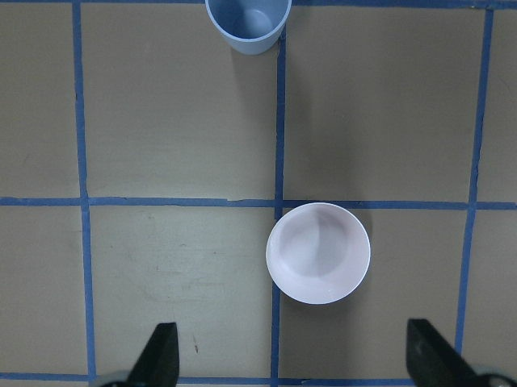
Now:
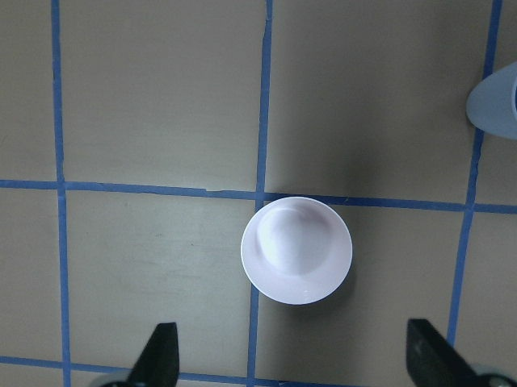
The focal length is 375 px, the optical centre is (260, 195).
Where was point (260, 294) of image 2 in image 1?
[282, 297]
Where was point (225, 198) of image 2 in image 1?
[246, 207]
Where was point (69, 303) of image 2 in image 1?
[94, 316]
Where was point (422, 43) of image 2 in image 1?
[423, 57]
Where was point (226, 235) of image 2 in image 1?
[247, 242]
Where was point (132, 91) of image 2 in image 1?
[153, 108]
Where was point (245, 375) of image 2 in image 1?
[268, 375]
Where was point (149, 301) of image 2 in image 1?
[173, 309]
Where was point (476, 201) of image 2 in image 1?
[477, 200]
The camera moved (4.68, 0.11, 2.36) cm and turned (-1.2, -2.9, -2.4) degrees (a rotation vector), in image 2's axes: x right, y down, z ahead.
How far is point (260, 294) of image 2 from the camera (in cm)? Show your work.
Match in image 1: (282, 297)
Lens distortion: small
Without the rotation = (282, 297) rotated by (1.2, 2.9, 2.4) degrees = (297, 290)
Disparity in x = 297 - 260 = 37 px
Pixels from centre = 297 - 260 = 37 px
Depth = (focal length × move right - pixels from centre × move ahead) / disparity = (375 × 4.68 - 37 × 2.36) / 37 = (1755 - 87.32) / 37 = 1667.68 / 37 = 45.1 cm
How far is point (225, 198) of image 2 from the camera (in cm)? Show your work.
Match in image 1: (246, 207)
Lens distortion: small
Without the rotation = (246, 207) rotated by (1.2, 2.9, 2.4) degrees = (265, 199)
Disparity in x = 265 - 225 = 40 px
Pixels from centre = 265 - 260 = 5 px
Depth = (focal length × move right - pixels from centre × move ahead) / disparity = (375 × 4.68 - 5 × 2.36) / 40 = (1755 - 11.8) / 40 = 1743.2 / 40 = 43.6 cm
